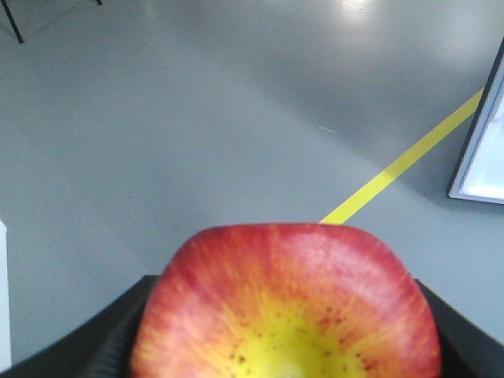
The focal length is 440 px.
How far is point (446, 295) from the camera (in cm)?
117.6
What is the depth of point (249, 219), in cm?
137.2
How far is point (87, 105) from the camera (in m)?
1.796
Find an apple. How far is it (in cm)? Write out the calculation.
Position in the image: (275, 323)
Opposite edges: (139, 324), (435, 324)
Apparent span = 435 - 139 = 296 px
True span ~ 6.1 cm
Distance = focal length * true span / apparent span = 440 * 6.1 / 296 = 9.1 cm
